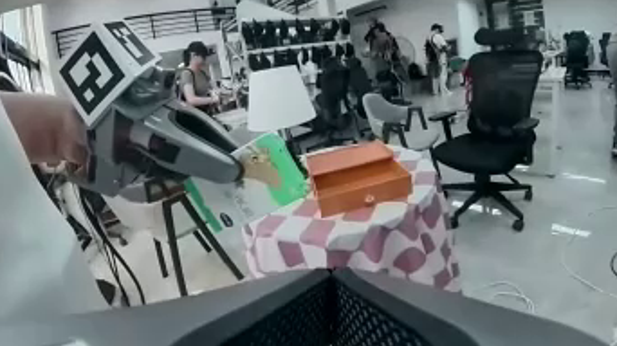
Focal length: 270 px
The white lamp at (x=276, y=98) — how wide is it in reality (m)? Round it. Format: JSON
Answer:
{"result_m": 0.17}
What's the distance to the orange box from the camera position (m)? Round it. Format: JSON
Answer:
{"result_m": 0.76}
